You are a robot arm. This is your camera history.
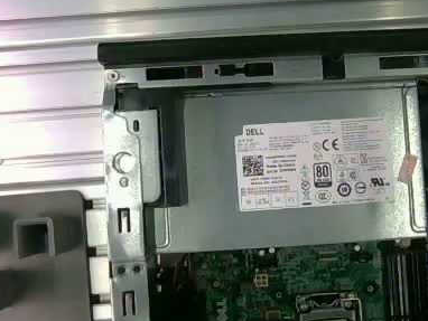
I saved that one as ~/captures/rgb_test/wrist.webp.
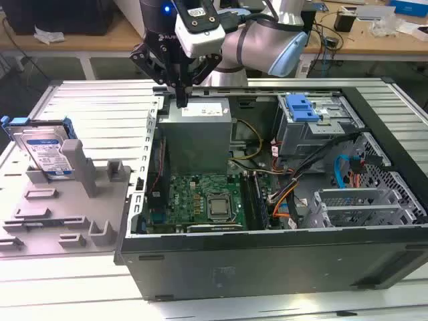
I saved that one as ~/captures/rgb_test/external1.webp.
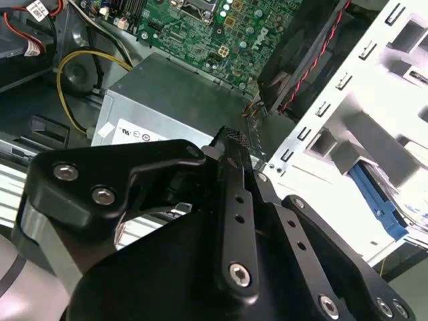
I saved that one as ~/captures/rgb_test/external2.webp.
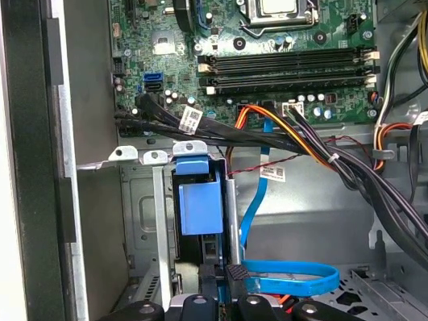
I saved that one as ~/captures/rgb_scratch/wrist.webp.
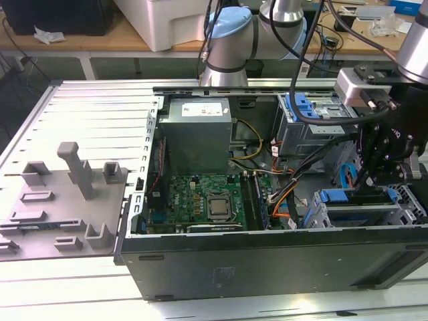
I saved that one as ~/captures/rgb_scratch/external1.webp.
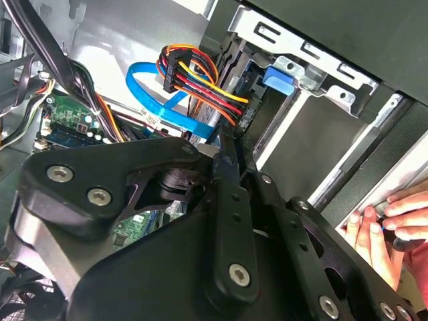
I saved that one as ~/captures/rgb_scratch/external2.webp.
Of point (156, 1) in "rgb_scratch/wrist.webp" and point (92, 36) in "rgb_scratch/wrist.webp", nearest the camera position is point (92, 36) in "rgb_scratch/wrist.webp".
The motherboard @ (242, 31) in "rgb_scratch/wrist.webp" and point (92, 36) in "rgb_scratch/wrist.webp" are 136 mm apart.
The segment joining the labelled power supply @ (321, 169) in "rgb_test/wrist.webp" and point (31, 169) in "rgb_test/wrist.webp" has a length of 264 mm.
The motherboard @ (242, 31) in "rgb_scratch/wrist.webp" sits 299 mm from the camera.
